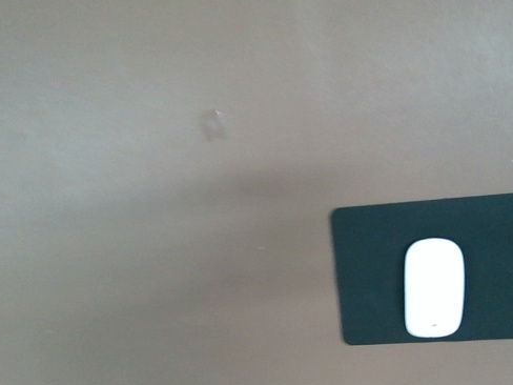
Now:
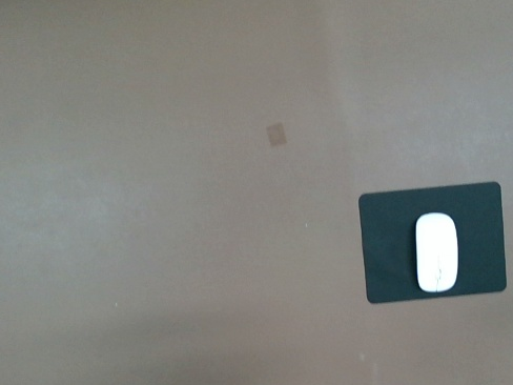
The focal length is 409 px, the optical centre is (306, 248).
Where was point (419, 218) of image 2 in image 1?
[413, 244]
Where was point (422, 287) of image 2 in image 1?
[412, 332]
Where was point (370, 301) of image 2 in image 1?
[346, 342]
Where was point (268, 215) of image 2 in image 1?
[211, 233]
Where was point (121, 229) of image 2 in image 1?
[36, 248]
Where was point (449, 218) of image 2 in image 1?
[455, 244]
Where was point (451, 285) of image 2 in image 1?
[452, 330]
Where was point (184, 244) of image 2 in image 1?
[112, 267]
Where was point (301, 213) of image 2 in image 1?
[253, 231]
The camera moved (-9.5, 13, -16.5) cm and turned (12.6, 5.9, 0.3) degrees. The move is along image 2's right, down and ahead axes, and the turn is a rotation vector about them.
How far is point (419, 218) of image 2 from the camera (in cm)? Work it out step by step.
Match in image 1: (413, 244)
Lens distortion: small
Corrected for the turn = (413, 244) rotated by (-12.6, -5.9, -0.3) degrees = (371, 334)
Parallax in y = 334 - 218 = 116 px
Pixels from centre = 334 - 248 = 86 px
Depth = (focal length * move down - pixels from centre * move ahead) / parallax = (409 * 13 - 86 * (-16.5)) / 116 = (5317 - (-1419)) / 116 = 6736 / 116 = 58.1 cm
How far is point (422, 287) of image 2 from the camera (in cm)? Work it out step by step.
Match in image 1: (412, 332)
Lens distortion: small
Corrected for the turn = (412, 332) rotated by (-12.6, -5.9, -0.3) degrees = (375, 428)
Parallax in y = 428 - 287 = 141 px
Pixels from centre = 428 - 248 = 180 px
Depth = (focal length * move down - pixels from centre * move ahead) / parallax = (409 * 13 - 180 * (-16.5)) / 141 = (5317 - (-2970)) / 141 = 8287 / 141 = 58.8 cm
